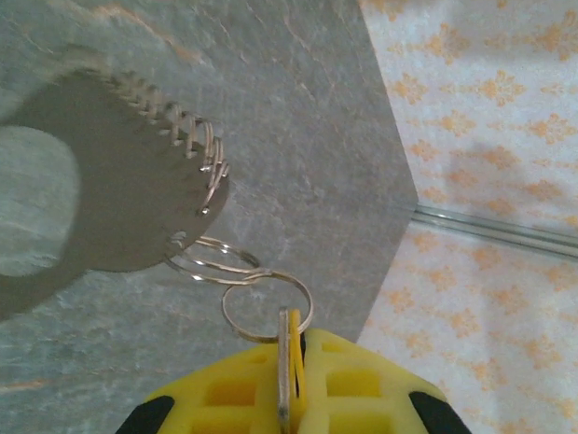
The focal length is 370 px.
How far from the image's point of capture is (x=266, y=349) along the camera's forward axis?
3.27 inches

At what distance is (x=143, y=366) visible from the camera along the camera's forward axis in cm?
32.4

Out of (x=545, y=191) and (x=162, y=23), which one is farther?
(x=545, y=191)

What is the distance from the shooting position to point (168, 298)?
1.080ft

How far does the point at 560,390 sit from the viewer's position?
0.580 m

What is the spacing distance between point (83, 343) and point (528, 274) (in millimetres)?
729

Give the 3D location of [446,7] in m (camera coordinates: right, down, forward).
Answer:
(0.182, -0.243, 0.422)

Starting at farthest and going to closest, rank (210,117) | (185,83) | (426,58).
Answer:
(426,58)
(210,117)
(185,83)

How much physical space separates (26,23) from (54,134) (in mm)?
63

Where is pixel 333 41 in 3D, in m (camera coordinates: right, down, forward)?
(0.053, -0.210, 0.437)

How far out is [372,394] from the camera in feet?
0.224

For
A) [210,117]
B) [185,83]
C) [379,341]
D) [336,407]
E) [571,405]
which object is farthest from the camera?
[379,341]

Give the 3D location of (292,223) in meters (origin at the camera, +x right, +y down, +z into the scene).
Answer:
(0.004, 0.008, 0.454)

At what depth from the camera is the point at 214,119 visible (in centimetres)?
32.6

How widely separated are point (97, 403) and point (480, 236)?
71.9cm

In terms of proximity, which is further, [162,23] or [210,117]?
[210,117]

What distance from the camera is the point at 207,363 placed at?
15.33 inches

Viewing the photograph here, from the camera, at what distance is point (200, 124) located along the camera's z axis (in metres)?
0.316

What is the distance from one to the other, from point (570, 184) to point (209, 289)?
56.3 cm

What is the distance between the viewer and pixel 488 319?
674 mm

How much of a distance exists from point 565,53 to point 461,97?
13.1cm

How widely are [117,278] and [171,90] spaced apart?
0.506 ft

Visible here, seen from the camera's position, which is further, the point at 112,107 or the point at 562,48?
the point at 562,48
